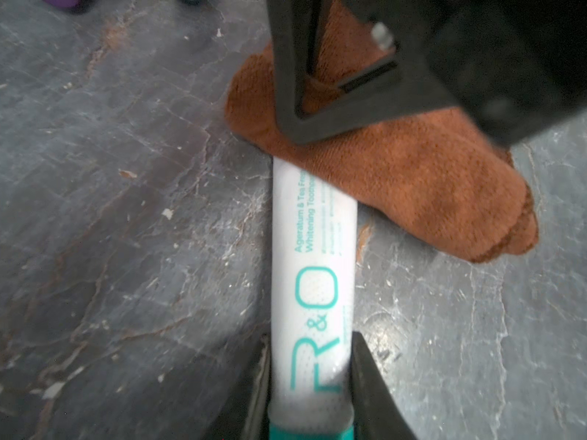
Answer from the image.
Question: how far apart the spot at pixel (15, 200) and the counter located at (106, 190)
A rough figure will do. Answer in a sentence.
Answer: I get 3 cm.

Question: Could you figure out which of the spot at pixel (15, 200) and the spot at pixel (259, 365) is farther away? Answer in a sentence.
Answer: That's the spot at pixel (15, 200).

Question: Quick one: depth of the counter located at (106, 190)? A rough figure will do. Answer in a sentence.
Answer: It's 11 cm away.

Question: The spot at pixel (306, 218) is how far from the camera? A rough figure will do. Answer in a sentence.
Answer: Its depth is about 10 cm.

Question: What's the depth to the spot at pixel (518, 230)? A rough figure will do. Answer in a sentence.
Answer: Its depth is about 9 cm.

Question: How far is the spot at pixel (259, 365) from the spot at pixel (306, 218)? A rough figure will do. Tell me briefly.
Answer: approx 5 cm

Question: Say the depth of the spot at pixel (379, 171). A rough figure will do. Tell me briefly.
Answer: Maybe 10 cm.

